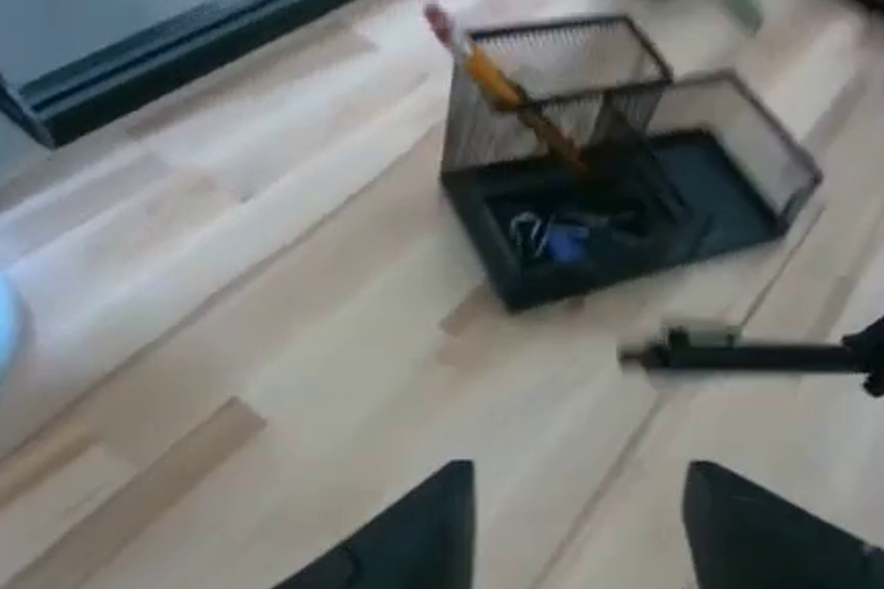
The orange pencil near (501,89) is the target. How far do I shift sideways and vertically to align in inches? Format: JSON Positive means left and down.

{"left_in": 0.9, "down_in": -3.0}

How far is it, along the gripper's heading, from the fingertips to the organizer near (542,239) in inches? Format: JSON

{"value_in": 11.1}

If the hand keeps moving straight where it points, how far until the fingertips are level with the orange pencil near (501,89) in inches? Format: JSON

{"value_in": 10.2}

